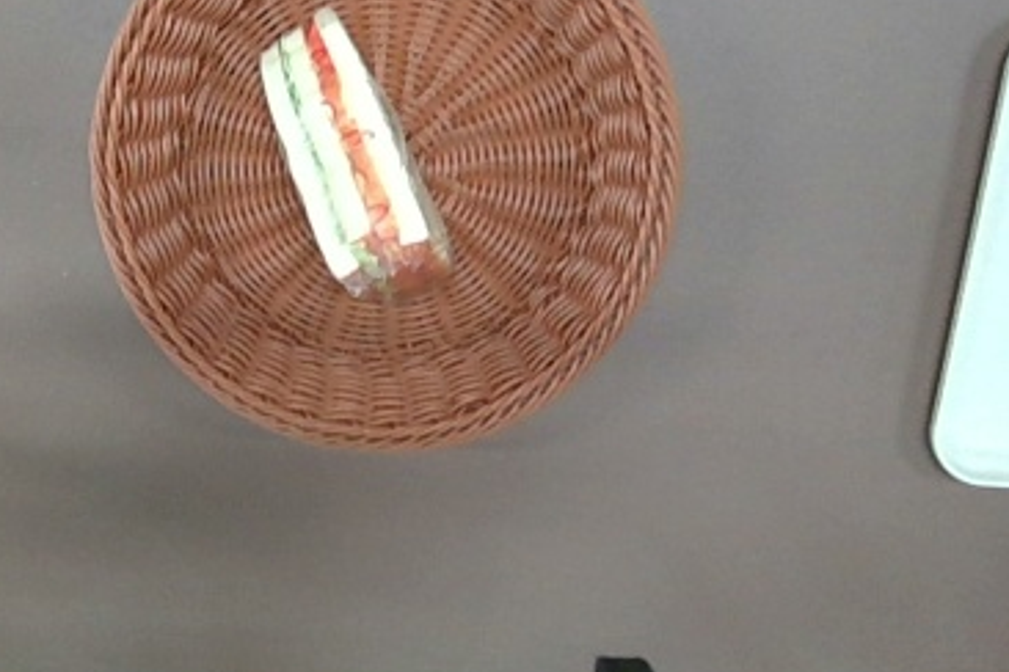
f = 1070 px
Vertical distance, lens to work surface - 59.2 centimeters.
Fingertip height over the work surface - 44.6 centimeters.
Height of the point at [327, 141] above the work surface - 9.4 centimeters.
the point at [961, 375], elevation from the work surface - 0.0 centimeters.
